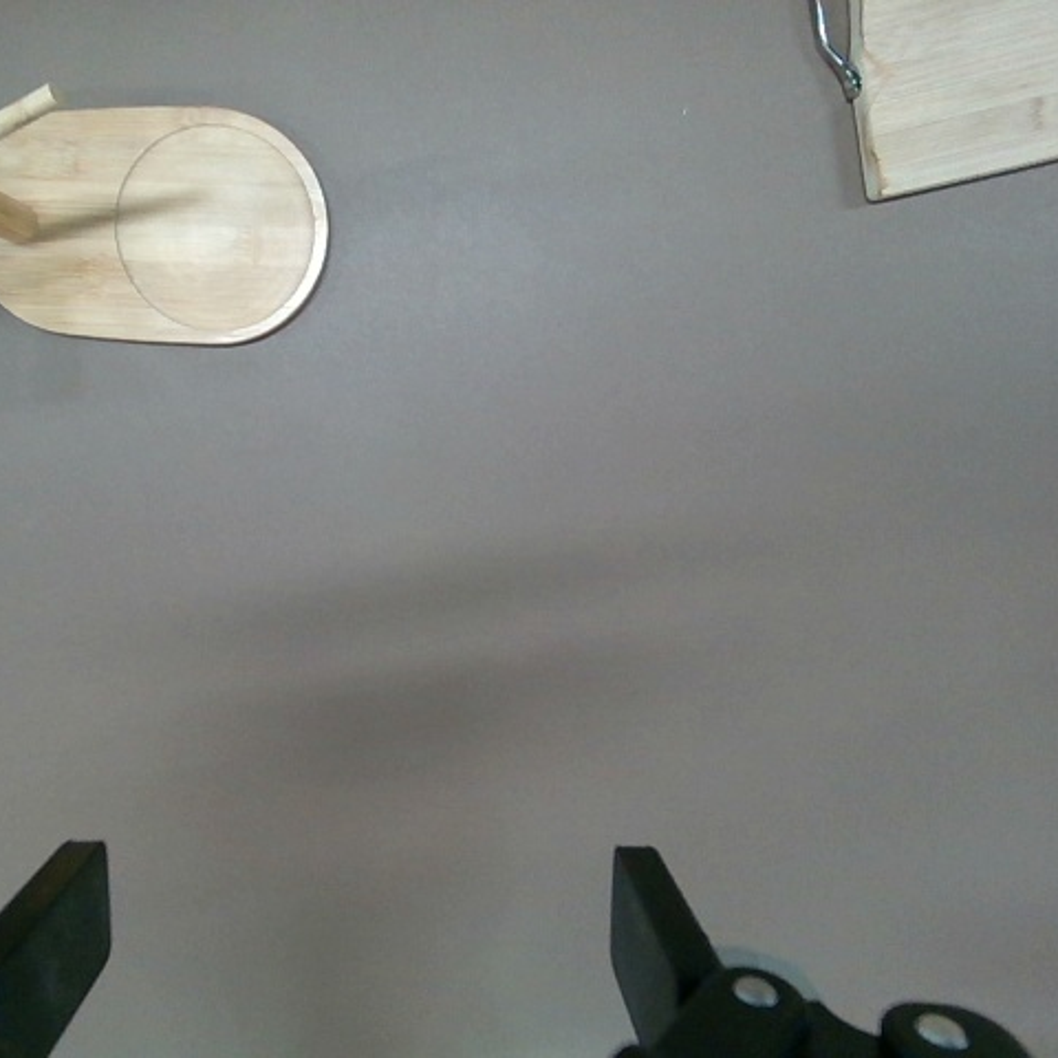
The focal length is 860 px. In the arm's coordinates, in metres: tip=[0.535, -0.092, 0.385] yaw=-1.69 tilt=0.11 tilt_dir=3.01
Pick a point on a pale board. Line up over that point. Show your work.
Pale board: pixel (181, 214)
Where the gripper would land: (401, 516)
Gap right in the image ≈ -0.126 m
Gap up in the image ≈ 0.186 m
Image right, in the arm's axes = (cos(yaw), sin(yaw)) = (cos(-1.69), sin(-1.69)) = (-0.119, -0.993)
Image up, in the arm's axes = (-sin(yaw), cos(yaw)) = (0.993, -0.119)
Move = gap right × image right + gap up × image up = -0.126 × (-0.119, -0.993) + 0.186 × (0.993, -0.119) = (0.200, 0.103) m
New position = tip + move = (0.535, -0.092) + (0.200, 0.103) = (0.735, 0.011) m
Length of the move = √(0.200² + 0.103²) = 0.225 m
Lined up to begin with (within 0.02 m)? 0.225 ≥ 0.02, so no
